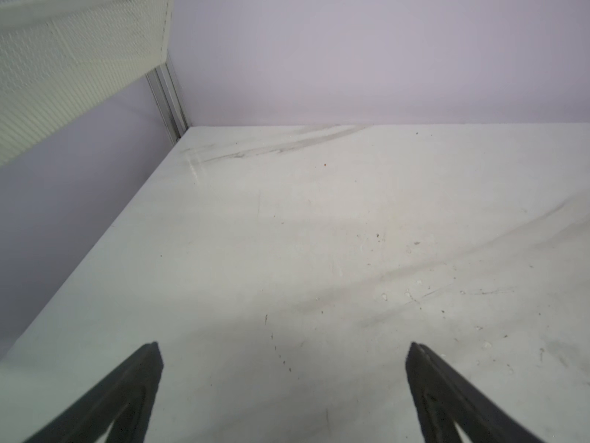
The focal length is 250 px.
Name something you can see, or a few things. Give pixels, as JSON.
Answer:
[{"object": "mesh shelf", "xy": [34, 76]}]

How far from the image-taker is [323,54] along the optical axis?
36.9 centimetres

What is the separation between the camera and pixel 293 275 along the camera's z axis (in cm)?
22.3

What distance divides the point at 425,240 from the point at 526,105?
310mm

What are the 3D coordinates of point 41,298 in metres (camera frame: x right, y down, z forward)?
(-0.252, 0.071, 0.238)

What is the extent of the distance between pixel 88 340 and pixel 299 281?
17.5 cm

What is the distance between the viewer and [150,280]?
22.8 cm

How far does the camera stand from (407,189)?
0.29 meters

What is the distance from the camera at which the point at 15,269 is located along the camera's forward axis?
225mm

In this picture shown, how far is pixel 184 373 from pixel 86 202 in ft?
0.79

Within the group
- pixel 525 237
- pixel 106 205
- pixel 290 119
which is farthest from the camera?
pixel 290 119

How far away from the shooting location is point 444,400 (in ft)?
0.26

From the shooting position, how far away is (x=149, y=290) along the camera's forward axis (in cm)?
22.2

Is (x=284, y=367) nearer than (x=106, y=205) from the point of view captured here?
Yes

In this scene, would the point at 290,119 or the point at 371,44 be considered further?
the point at 290,119

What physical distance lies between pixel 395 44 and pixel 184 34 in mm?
315

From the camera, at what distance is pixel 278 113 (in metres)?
0.44

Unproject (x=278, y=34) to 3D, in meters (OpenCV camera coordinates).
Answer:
(-0.025, -0.256, 0.361)
